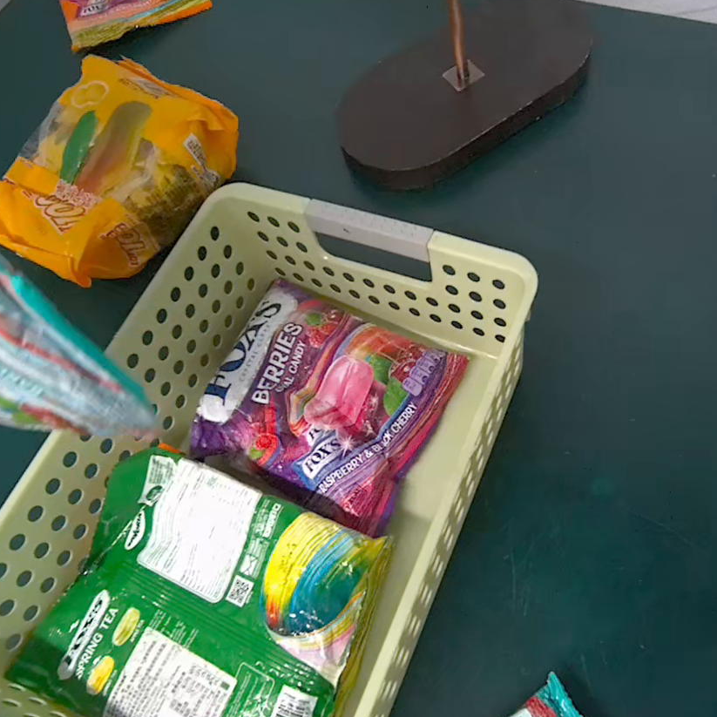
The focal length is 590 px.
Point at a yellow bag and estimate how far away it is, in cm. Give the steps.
Location: (129, 153)
Edge pixels: (47, 267), (179, 87)
Span in the image = sqrt((179 - 47)^2 + (267 - 87)^2) = 223 px
True span: about 17.1 cm
Distance = focal length * true span / span in the image = 590 * 17.1 / 223 = 45.2 cm
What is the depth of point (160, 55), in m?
0.58
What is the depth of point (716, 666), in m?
0.30
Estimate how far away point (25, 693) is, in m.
0.30
